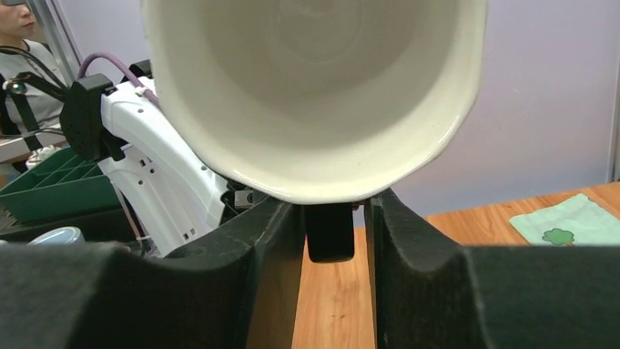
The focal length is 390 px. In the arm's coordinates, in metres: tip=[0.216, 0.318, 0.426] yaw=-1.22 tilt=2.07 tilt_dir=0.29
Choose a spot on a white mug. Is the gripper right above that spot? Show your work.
White mug: at (316, 7)
Spot straight below the gripper: (336, 179)
Gap right in the picture: about 0.001 m
Gap up in the picture: about 0.006 m
Picture right, in the arm's axes = (cos(yaw), sin(yaw)) = (cos(-1.22), sin(-1.22)) = (0.344, -0.939)
Picture up, in the arm's axes = (-sin(yaw), cos(yaw)) = (0.939, 0.344)
Move = gap right * picture right + gap up * picture up = 0.001 * (0.344, -0.939) + 0.006 * (0.939, 0.344) = (0.006, 0.001) m
Target = tip + move = (0.216, 0.318) + (0.006, 0.001) = (0.222, 0.319) m
Distance to move = sqrt(0.006^2 + 0.001^2) = 0.006 m
Lined up (within 0.02 m)? 0.006 < 0.02, so yes
